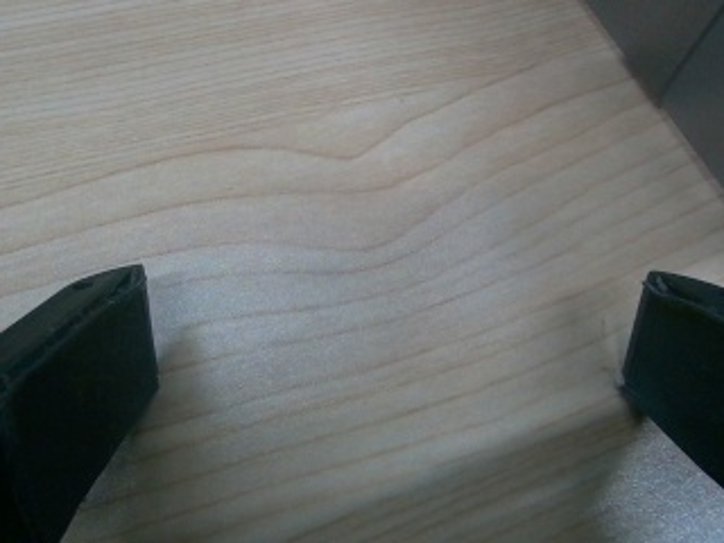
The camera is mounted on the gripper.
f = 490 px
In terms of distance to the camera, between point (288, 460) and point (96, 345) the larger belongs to point (288, 460).
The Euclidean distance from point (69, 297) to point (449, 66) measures 14.0cm.
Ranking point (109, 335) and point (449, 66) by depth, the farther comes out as point (449, 66).
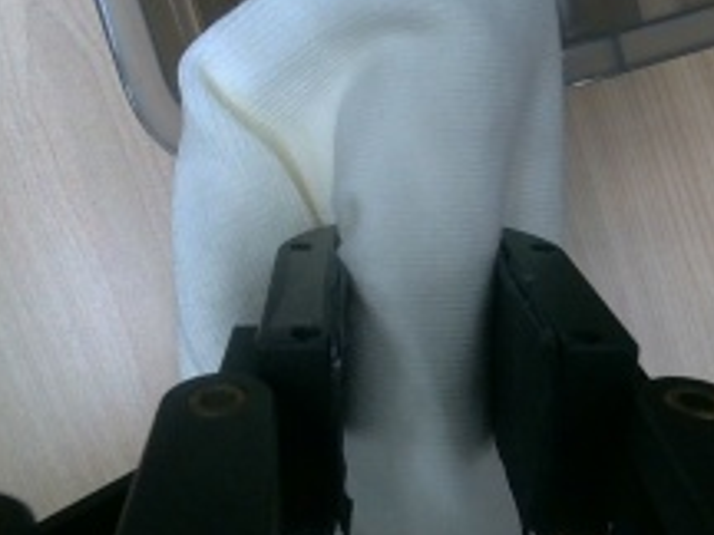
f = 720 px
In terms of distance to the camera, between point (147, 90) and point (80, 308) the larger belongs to point (80, 308).
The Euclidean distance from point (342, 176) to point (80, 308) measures 15.9cm.
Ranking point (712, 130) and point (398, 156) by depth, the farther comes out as point (712, 130).
